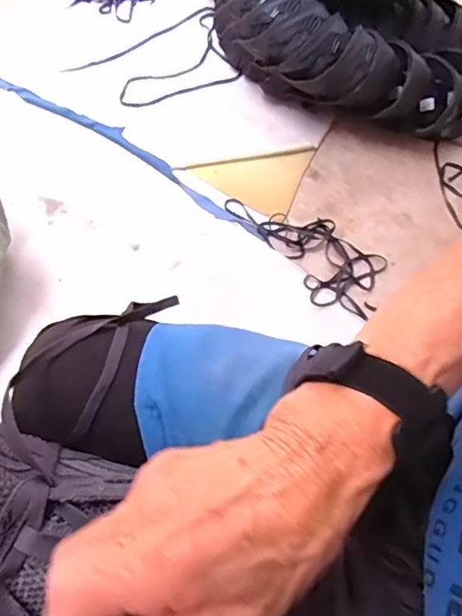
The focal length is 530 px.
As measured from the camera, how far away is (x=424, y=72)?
3.509 ft

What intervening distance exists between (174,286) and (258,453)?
718 mm

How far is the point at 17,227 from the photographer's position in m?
0.920

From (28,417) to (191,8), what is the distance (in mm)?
1262

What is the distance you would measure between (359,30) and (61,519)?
106.8 centimetres

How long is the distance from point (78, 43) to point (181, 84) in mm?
267

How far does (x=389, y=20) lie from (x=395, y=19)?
1.1 cm

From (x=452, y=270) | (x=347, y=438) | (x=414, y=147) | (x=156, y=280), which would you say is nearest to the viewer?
(x=347, y=438)

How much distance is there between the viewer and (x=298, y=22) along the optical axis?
101.7 centimetres

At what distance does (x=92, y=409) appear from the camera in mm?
320

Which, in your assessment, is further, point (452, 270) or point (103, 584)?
point (452, 270)

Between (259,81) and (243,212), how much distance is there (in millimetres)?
353

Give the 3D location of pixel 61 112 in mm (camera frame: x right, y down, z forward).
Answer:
(-342, -395, 1053)

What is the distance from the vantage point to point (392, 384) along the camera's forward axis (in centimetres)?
23.1

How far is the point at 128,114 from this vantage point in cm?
108.4

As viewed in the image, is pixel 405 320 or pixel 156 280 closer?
pixel 405 320

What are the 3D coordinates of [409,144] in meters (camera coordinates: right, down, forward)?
(0.380, -0.349, 1.154)

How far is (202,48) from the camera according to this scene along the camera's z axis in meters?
1.217

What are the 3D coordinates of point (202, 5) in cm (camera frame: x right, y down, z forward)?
(-7.0, -75.5, 131.2)

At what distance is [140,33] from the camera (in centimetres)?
123.6

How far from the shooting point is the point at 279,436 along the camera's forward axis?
0.747 ft

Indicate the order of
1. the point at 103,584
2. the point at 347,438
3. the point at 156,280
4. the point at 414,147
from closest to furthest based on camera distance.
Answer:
the point at 103,584, the point at 347,438, the point at 156,280, the point at 414,147

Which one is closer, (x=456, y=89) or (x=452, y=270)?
(x=452, y=270)
